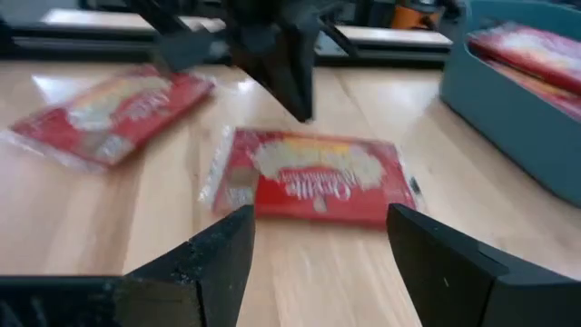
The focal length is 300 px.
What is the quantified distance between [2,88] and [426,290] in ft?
1.374

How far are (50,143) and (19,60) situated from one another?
0.623 feet

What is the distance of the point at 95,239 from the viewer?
196 millimetres

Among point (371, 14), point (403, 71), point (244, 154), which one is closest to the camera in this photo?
point (244, 154)

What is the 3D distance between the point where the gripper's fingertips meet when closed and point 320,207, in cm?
11.5

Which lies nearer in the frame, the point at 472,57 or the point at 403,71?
the point at 472,57

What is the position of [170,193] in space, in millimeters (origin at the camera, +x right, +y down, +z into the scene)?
(-96, 22, 232)

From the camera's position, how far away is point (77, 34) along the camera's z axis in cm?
37.3

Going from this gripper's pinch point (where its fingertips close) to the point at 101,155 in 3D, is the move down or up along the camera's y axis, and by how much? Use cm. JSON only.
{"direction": "up", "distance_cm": 2.6}

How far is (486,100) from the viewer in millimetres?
333

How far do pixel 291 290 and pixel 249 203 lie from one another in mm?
69

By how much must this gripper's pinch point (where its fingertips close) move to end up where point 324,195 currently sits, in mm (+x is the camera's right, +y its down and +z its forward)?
(15, 6, 122)

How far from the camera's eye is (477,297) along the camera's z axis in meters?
0.062

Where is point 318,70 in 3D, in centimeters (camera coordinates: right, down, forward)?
(3.8, -13.5, 42.2)

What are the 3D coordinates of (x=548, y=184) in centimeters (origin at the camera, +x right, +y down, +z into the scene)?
(25.2, 2.0, 28.5)

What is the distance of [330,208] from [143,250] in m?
0.134

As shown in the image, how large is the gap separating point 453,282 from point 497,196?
0.853 feet

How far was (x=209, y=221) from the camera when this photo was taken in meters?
0.217

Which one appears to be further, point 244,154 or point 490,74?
point 490,74

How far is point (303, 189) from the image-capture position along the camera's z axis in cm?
23.3

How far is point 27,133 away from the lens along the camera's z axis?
24.6 centimetres

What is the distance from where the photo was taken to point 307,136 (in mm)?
282

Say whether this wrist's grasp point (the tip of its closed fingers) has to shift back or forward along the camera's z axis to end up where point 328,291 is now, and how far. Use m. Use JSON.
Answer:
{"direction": "forward", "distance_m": 0.081}

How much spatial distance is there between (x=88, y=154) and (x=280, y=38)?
17.9cm

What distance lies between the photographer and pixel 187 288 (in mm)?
54

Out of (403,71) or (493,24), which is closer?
(493,24)

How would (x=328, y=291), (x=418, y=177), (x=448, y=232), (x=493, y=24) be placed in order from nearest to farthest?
(x=448, y=232)
(x=328, y=291)
(x=418, y=177)
(x=493, y=24)
